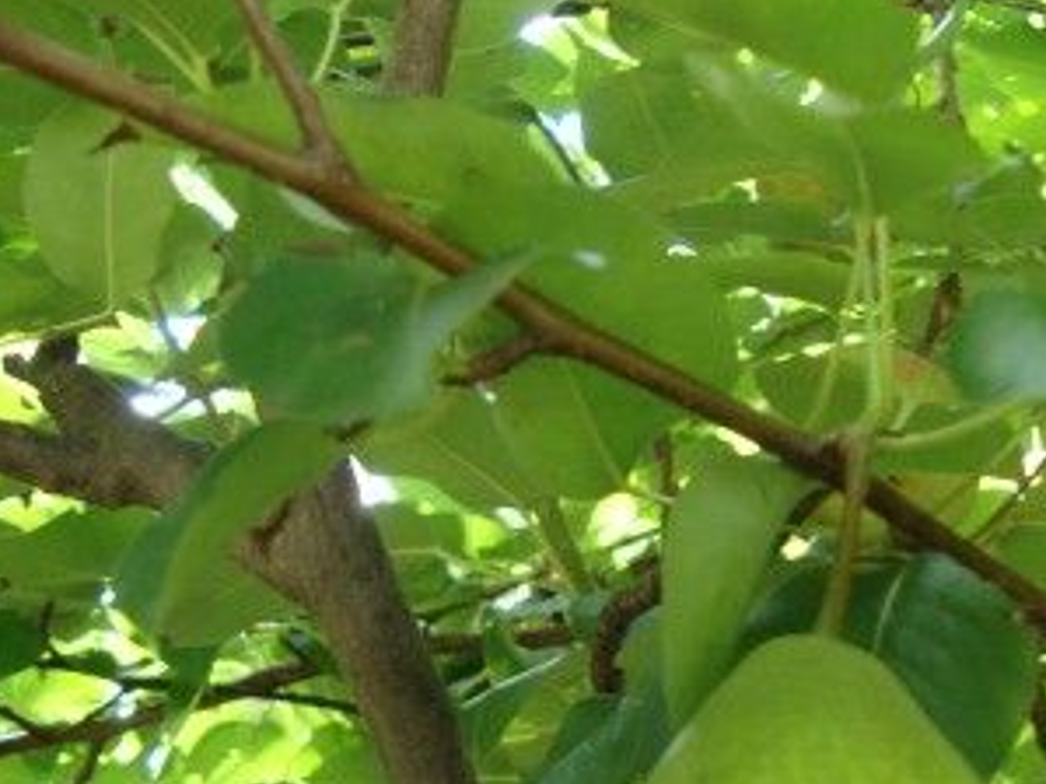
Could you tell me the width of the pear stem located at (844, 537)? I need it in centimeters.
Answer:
Close to 0.4 centimeters.
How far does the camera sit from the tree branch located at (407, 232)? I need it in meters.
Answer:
About 0.548 meters.
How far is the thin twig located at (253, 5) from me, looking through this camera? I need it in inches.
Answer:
Looks like 20.8 inches.
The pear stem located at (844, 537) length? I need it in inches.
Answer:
1.4 inches or so.
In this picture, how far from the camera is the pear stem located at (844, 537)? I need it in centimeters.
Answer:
Roughly 59.5 centimeters.
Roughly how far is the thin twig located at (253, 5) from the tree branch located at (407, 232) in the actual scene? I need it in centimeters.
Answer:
I get 4.2 centimeters.
